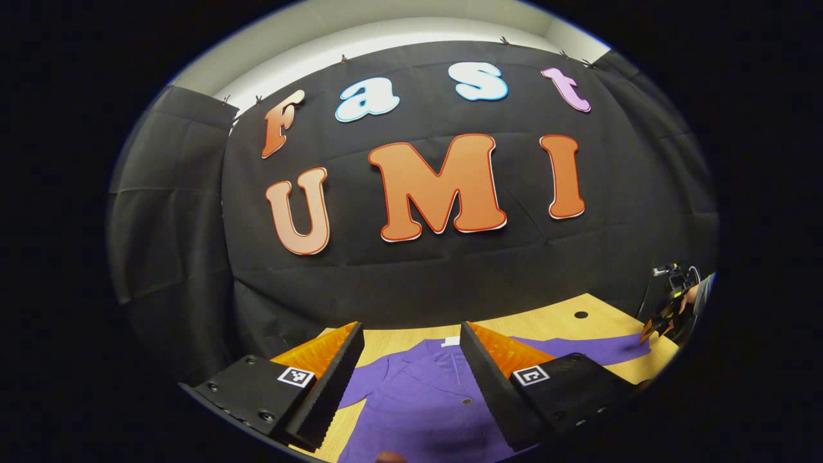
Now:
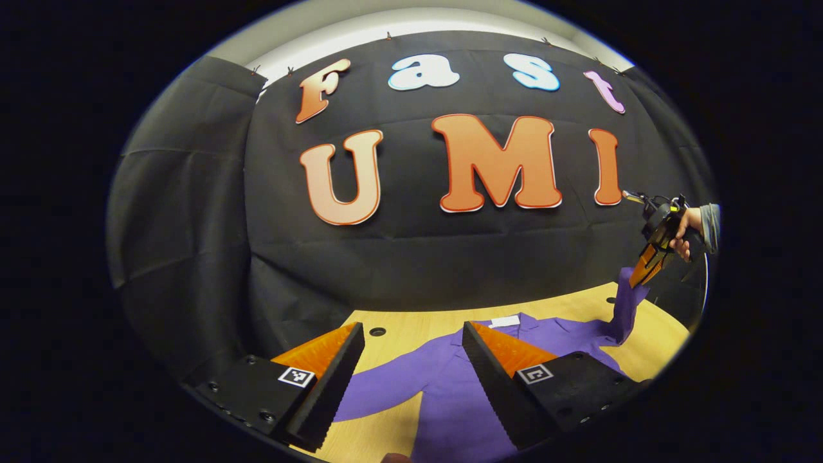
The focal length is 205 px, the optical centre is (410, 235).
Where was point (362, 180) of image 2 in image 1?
[314, 215]
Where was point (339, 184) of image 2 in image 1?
[297, 218]
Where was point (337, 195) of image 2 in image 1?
[296, 228]
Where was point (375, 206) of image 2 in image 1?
[326, 238]
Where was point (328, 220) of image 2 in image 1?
[292, 250]
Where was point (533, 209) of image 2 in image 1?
[475, 233]
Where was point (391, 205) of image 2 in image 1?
[340, 236]
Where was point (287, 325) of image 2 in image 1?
[269, 340]
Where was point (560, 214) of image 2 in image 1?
[509, 233]
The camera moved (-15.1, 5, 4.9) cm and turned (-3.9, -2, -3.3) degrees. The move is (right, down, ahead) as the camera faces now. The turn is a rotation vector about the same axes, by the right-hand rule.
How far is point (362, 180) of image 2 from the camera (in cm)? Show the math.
Same point in image 1: (314, 215)
Lens distortion: too large to triangulate
Depth ≈ 61.5 cm
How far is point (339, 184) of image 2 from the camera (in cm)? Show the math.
Same point in image 1: (297, 218)
Lens distortion: too large to triangulate
Depth ≈ 64.5 cm
